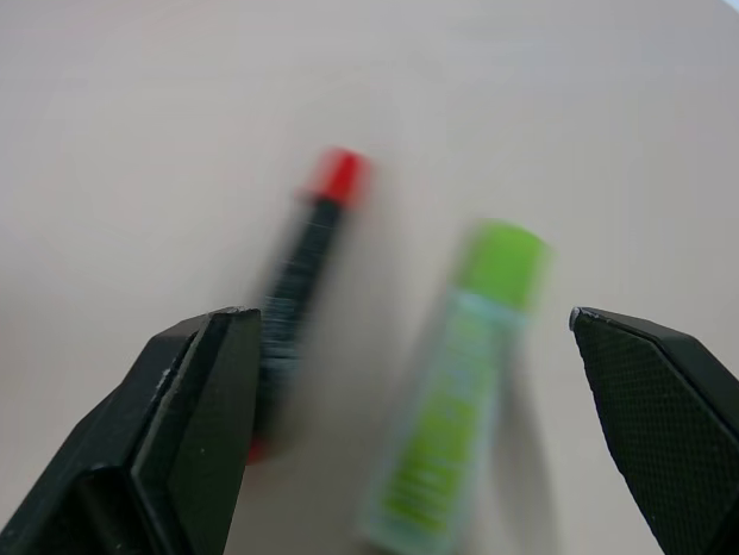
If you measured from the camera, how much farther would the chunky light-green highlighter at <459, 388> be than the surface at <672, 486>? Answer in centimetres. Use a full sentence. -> The additional distance from the camera to the chunky light-green highlighter at <459, 388>, beyond the surface at <672, 486>, is 5.5 cm.
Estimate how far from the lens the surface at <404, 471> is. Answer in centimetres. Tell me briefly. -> The surface at <404, 471> sits 11.2 cm from the camera.
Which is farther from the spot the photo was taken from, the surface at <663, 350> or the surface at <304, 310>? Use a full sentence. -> Of the surface at <663, 350> and the surface at <304, 310>, the more remote from the camera is the surface at <304, 310>.
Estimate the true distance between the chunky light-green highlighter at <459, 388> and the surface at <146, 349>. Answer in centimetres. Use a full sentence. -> The real-world distance between the chunky light-green highlighter at <459, 388> and the surface at <146, 349> is approximately 8.1 cm.
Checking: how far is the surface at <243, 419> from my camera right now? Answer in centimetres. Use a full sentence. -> The surface at <243, 419> has a depth from the camera of 8.4 cm.
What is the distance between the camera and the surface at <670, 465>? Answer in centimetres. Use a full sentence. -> Relative to the camera, the surface at <670, 465> sits at a depth of 7.0 cm.
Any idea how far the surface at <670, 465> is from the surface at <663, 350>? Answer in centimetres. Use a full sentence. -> The actual distance between the surface at <670, 465> and the surface at <663, 350> is close to 1.7 cm.
